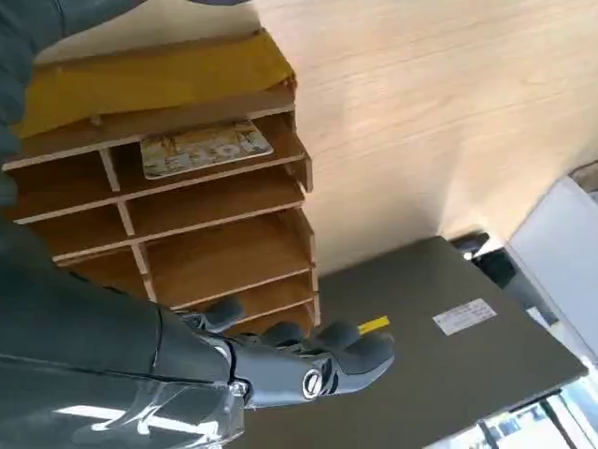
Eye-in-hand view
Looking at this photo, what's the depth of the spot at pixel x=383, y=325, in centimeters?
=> around 47.9 cm
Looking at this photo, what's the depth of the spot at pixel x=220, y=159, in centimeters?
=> around 17.2 cm
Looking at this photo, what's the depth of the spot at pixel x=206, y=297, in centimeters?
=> around 24.9 cm
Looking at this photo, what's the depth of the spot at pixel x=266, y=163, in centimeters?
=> around 21.9 cm
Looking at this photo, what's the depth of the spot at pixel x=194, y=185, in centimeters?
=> around 24.5 cm
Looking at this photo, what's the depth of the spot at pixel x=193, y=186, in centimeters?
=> around 24.4 cm
